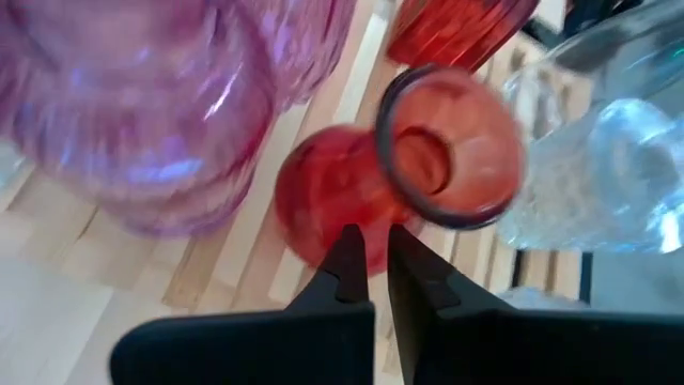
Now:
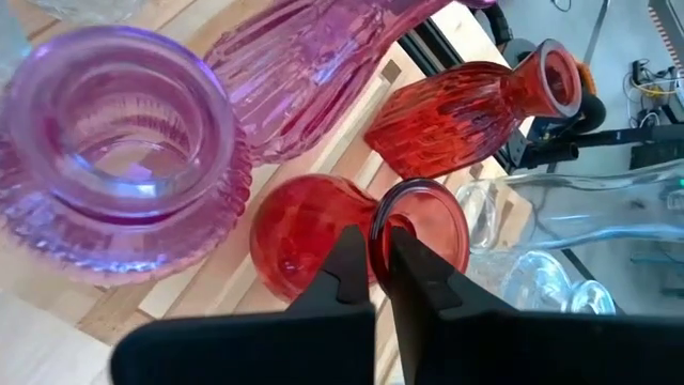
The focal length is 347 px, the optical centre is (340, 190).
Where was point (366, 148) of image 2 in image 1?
[391, 64]
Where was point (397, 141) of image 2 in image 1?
[419, 44]
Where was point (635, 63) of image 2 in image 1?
out of view
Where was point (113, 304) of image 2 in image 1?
[188, 277]
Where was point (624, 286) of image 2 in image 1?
out of view
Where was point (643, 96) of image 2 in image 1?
out of view
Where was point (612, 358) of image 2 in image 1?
on the gripper
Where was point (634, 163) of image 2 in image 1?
out of view
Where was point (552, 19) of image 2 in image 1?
out of view
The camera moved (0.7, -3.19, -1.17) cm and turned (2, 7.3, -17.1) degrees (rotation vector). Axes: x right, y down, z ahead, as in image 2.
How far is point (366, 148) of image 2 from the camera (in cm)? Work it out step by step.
In image 1: (391, 64)
Lens distortion: small
Corrected for the turn = (391, 64) rotated by (-2, -7.3, 17.1) degrees = (379, 93)
Parallax in y = 93 - 148 = -55 px
Pixels from centre = 93 - 190 = -97 px
Depth = (focal length * move down - pixels from centre * move ahead) / parallax = (347 * (-3.19) - (-97) * (-1.17)) / (-55) = (-1106.93 - 113.49) / (-55) = -1220.42 / (-55) = 22.2 cm
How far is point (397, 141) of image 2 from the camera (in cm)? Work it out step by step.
In image 1: (419, 44)
Lens distortion: small
Corrected for the turn = (419, 44) rotated by (-2, -7.3, 17.1) degrees = (409, 84)
Parallax in y = 84 - 141 = -57 px
Pixels from centre = 84 - 190 = -106 px
Depth = (focal length * move down - pixels from centre * move ahead) / parallax = (347 * (-3.19) - (-106) * (-1.17)) / (-57) = (-1106.93 - 124.02) / (-57) = -1230.95 / (-57) = 21.6 cm
